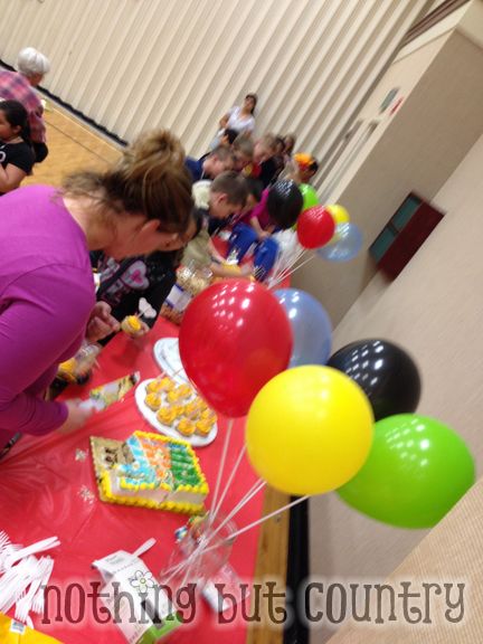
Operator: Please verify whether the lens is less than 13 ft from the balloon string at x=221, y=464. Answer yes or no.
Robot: yes
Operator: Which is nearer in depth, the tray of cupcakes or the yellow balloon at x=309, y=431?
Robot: yellow balloon
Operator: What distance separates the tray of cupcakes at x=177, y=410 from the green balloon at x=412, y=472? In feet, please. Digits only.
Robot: 2.9
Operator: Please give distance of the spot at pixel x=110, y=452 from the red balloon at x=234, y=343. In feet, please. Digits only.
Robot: 1.7
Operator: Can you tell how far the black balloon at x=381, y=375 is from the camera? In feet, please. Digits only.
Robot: 5.1
